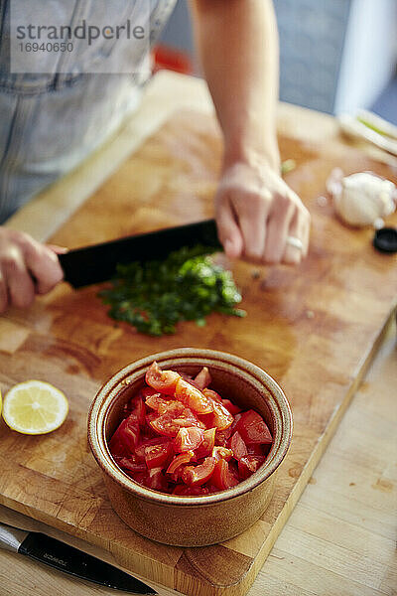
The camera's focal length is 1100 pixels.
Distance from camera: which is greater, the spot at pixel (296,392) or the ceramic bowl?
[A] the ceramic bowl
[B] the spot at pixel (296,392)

B

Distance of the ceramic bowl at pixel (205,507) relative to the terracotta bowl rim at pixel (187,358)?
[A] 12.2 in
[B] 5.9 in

B

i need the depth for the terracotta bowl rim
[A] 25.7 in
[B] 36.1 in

B

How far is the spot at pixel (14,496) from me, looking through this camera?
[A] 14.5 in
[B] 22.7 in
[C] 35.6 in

C

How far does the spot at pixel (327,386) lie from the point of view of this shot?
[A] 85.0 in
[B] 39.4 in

B

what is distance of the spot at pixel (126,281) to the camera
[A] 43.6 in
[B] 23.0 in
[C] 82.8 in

A

